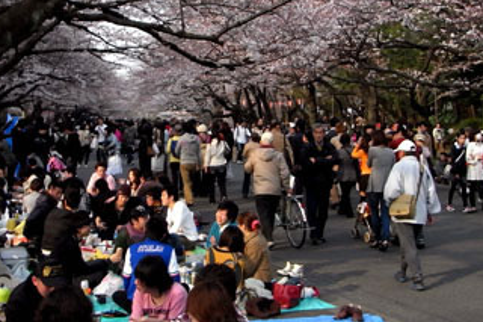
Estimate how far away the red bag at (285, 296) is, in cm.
925.0
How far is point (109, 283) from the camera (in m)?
9.438
